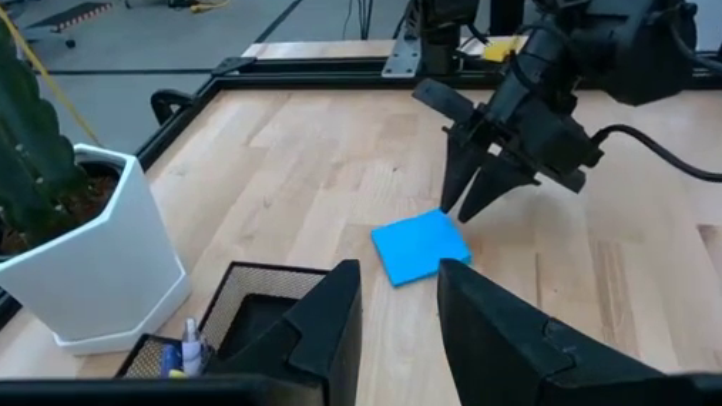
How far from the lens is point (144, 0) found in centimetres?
441.0

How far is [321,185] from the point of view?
1.797 feet

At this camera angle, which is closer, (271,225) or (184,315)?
(184,315)

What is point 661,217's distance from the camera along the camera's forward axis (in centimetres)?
44.2

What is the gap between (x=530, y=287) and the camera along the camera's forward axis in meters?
0.403

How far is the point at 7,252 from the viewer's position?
349 mm

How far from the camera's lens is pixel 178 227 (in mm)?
524

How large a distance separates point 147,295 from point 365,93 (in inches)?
17.24

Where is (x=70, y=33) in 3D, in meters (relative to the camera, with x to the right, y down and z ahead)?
(-2.590, -1.509, 3.991)

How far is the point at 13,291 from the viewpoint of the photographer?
12.75 inches

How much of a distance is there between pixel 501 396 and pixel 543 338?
12 millimetres

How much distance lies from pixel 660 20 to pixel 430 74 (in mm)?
397

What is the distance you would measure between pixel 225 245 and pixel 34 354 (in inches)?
7.67

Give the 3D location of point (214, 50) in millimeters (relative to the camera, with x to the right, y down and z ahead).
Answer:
(-1043, -1081, 3222)

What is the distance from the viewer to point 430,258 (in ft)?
1.420

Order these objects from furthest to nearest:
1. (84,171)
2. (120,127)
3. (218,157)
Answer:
(120,127) → (218,157) → (84,171)

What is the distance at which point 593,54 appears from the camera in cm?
33.3

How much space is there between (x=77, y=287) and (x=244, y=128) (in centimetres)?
37.2

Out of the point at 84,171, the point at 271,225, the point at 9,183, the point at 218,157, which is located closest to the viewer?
the point at 9,183

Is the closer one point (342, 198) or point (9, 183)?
point (9, 183)

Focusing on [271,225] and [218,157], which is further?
[218,157]

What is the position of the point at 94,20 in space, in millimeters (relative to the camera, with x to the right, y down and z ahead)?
(-2465, -1685, 4148)

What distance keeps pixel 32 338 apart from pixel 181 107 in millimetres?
395
